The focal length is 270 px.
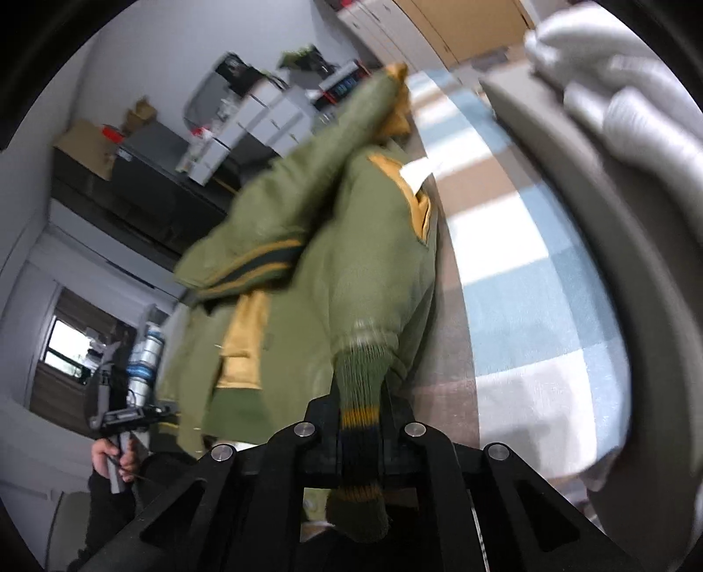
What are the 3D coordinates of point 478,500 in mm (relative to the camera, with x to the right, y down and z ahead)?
(36, 59, 61)

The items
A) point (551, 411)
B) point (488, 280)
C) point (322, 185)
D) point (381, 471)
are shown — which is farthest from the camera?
point (322, 185)

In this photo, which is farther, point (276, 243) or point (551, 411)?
point (276, 243)

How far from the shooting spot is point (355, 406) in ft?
0.299

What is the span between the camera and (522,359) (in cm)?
11.9

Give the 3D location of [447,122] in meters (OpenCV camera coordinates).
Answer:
(0.099, -0.205, 0.246)

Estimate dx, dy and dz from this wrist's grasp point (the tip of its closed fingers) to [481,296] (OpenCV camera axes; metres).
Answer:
(0.070, -0.041, 0.019)

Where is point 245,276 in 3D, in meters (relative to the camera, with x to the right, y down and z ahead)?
(-0.110, -0.027, 0.244)

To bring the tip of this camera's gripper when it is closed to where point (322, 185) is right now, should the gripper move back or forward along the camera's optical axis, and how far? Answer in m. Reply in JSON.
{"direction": "forward", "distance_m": 0.091}

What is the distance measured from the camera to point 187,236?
1.909 m

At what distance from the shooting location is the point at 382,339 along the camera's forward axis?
0.110m

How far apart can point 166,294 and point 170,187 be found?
1.583 meters

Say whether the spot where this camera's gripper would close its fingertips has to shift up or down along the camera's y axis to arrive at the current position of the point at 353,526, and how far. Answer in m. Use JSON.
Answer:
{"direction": "down", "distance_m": 0.053}

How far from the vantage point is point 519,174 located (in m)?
0.161

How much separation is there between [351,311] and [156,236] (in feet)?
8.666

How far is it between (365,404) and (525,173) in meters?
0.191

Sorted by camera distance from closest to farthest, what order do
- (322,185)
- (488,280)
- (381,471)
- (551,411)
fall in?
(381,471), (551,411), (488,280), (322,185)

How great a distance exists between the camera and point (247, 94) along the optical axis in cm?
107.8

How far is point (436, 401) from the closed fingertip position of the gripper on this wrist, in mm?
47

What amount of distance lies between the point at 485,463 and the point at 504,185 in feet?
0.599

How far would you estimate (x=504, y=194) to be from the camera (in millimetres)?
164

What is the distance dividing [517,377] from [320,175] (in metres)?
0.213

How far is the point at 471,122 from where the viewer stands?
0.220 metres

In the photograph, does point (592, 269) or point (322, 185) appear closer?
point (592, 269)

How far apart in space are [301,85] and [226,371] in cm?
175.2

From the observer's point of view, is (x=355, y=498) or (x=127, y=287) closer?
(x=355, y=498)

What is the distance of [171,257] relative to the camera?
2.160m
